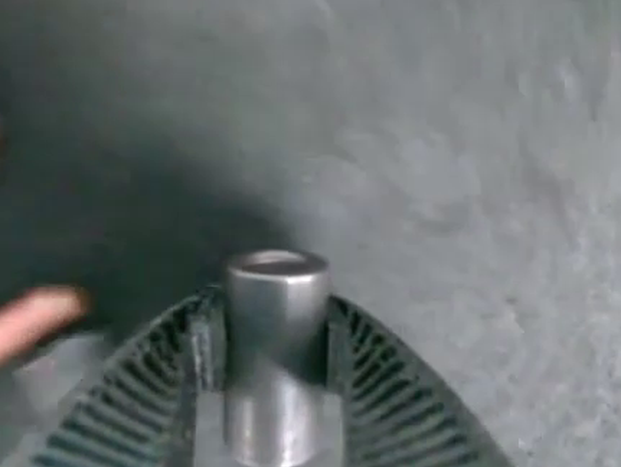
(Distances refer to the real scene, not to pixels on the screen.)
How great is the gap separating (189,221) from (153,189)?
1.1 cm

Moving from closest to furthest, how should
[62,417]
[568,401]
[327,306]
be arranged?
[62,417] → [327,306] → [568,401]

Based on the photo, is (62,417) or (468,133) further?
(468,133)

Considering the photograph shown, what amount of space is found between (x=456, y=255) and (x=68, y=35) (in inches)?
3.84

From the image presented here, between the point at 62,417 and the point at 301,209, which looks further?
the point at 301,209

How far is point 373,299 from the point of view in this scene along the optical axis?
0.148m

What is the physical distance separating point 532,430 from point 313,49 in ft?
0.323

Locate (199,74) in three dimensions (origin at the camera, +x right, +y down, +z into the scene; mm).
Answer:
(-24, -34, 139)

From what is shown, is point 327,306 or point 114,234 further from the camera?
point 114,234

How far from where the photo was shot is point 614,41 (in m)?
0.126

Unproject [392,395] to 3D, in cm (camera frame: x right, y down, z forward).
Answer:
(1.3, 2.5, 10.1)

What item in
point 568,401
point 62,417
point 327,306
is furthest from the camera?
point 568,401

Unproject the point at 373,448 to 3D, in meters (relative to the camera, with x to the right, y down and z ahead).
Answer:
(0.009, 0.030, 0.091)

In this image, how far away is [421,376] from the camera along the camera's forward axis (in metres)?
0.105

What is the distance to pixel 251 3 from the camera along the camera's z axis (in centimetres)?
13.4

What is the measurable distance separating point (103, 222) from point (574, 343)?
0.360 ft

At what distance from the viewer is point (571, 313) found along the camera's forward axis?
142 millimetres

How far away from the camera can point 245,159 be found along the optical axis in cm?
14.3

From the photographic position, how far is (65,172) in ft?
0.491

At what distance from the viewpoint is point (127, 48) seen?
14.0 cm

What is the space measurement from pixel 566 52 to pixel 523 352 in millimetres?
65

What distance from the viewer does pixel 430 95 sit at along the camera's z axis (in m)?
0.134

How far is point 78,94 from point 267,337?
7.2 centimetres
